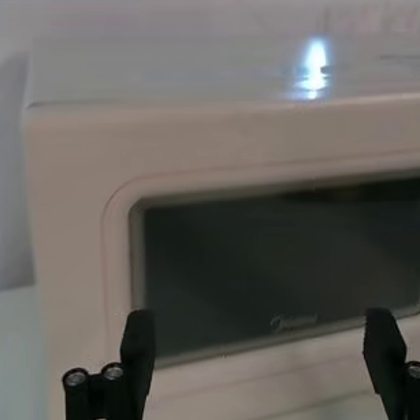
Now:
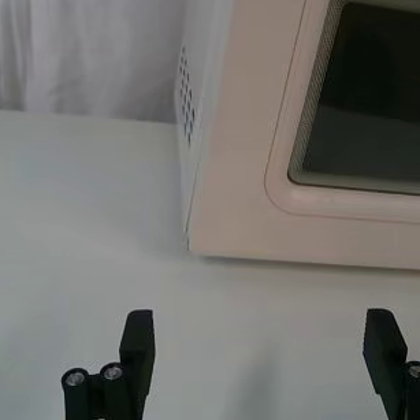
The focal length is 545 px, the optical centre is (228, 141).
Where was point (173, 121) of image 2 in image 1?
hidden
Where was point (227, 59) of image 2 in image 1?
[42, 289]
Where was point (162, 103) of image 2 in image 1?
hidden
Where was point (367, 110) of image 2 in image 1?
[194, 291]
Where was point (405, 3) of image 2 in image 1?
[200, 198]
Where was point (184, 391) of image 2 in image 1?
out of view
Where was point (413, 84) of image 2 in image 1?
[231, 258]
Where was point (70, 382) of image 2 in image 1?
on the gripper
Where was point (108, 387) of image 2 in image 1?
on the gripper
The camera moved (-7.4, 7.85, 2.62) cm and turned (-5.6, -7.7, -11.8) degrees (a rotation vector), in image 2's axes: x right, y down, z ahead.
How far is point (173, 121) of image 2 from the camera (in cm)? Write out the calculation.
In image 1: hidden, so can't triangulate
Depth ≈ 64.5 cm
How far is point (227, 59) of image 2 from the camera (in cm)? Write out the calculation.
In image 1: (42, 289)
Lens distortion: small
With the camera's turn undone = (42, 289) rotated by (5.6, 7.7, 11.8) degrees = (104, 198)
Shift in y = 198 - 59 = 139 px
Pixels from centre = 198 - 141 = 57 px
Depth = (focal length × move down - pixels from centre × move ahead) / shift = (545 × 7.85 - 57 × 2.62) / 139 = (4278.25 - 149.34) / 139 = 4128.91 / 139 = 29.7 cm
